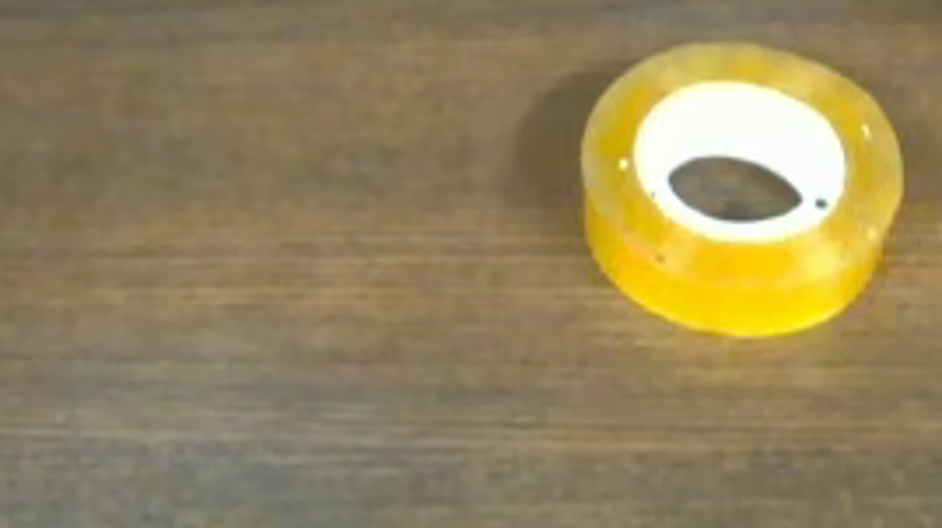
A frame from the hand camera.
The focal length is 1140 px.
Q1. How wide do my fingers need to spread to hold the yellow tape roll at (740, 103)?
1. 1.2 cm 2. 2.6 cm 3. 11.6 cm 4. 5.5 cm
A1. 4

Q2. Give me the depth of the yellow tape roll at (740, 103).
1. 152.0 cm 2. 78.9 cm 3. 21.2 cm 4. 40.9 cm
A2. 3

